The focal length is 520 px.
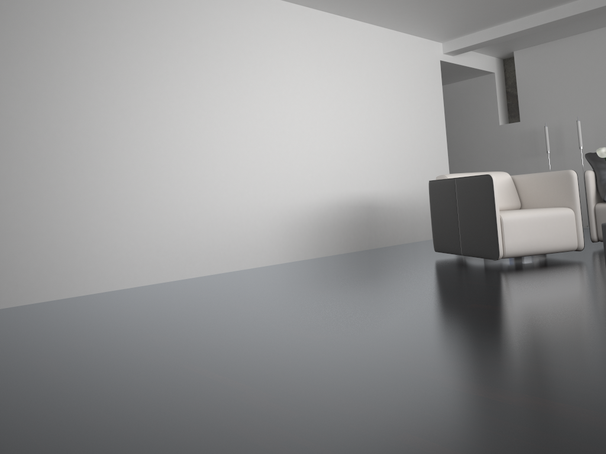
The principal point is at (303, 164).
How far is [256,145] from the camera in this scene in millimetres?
4669

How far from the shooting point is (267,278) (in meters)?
3.86

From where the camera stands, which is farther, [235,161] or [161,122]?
[235,161]

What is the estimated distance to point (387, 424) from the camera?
1.25 meters

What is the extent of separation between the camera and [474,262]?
157 inches

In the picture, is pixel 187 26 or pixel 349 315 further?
pixel 187 26

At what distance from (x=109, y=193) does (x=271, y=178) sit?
149 centimetres

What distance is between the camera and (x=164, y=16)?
165 inches

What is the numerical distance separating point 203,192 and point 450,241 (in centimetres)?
205

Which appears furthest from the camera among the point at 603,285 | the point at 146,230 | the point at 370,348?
the point at 146,230

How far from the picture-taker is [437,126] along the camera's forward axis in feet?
21.5

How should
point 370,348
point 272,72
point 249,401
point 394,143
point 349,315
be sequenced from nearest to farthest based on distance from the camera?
point 249,401 < point 370,348 < point 349,315 < point 272,72 < point 394,143

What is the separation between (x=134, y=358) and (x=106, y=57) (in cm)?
255

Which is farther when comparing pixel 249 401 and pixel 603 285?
pixel 603 285

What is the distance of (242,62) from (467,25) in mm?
2997

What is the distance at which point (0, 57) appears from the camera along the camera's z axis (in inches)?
133

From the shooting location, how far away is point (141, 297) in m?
3.36

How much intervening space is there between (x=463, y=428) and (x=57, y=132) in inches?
127

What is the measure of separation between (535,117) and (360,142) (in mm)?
3105

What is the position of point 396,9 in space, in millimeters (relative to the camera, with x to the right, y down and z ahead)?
(978, -1632, 5467)

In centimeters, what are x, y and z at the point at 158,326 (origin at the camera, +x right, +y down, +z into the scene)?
(-68, 77, 247)

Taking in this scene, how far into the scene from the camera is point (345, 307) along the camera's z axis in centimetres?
263

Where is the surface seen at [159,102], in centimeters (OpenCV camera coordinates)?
(-113, -49, 409)
